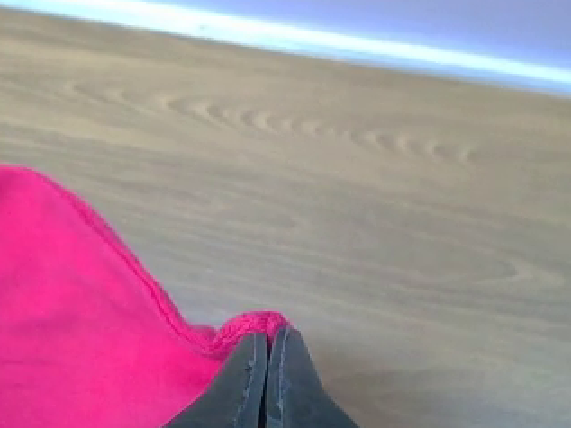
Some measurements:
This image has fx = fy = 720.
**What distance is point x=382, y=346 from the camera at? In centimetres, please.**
45.4cm.

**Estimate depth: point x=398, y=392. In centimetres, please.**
44.0cm.

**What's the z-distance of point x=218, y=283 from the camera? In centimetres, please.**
50.0cm.

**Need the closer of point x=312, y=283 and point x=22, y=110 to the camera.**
Point x=312, y=283.

